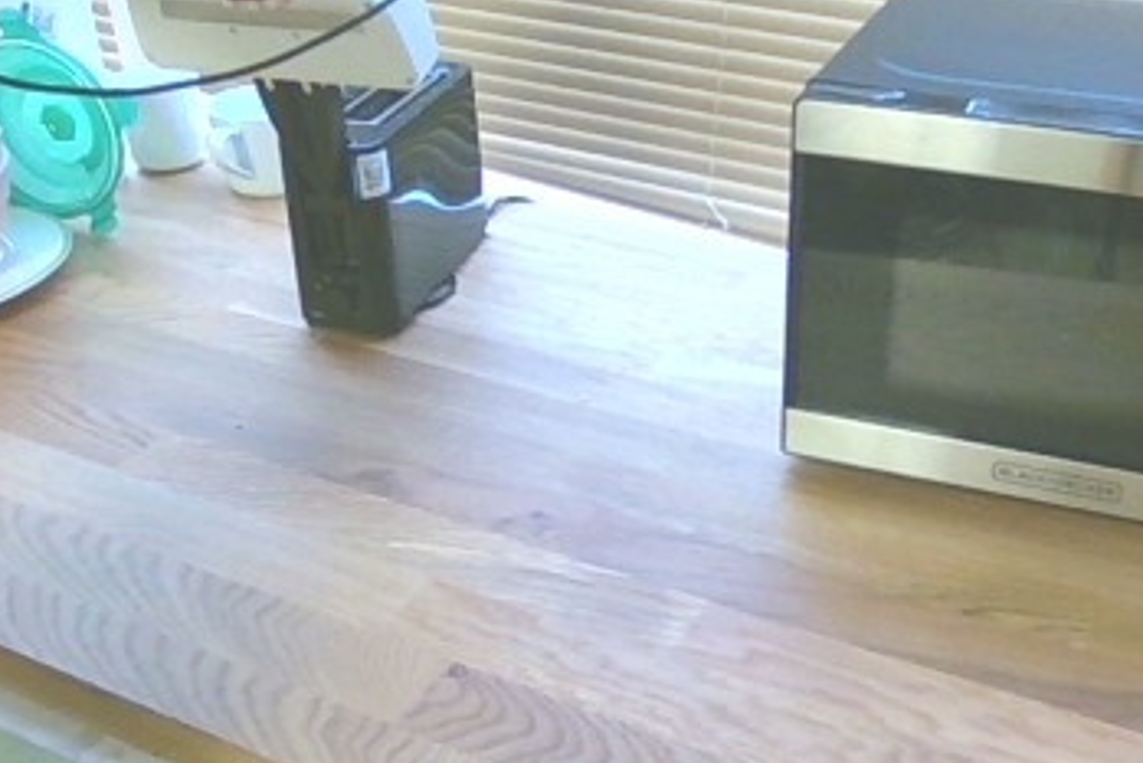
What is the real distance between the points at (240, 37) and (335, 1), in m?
0.084
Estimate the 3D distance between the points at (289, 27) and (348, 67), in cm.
4.2
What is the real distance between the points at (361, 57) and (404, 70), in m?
0.029
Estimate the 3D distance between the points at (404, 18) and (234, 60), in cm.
13.4
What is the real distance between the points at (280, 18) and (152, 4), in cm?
8.9
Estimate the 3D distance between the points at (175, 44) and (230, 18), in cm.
5.3
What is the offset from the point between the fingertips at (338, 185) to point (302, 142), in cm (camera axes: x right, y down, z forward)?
-1.4, -2.4, -3.5
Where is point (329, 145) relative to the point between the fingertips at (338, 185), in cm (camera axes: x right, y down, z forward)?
0.5, -2.1, -4.0
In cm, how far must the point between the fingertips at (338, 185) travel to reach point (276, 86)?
8.7
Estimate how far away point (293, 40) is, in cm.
80.7
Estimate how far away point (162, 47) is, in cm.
83.9
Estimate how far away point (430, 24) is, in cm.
80.4
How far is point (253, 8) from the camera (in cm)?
80.1
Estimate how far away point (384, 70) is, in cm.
80.3
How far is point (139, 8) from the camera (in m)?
0.821
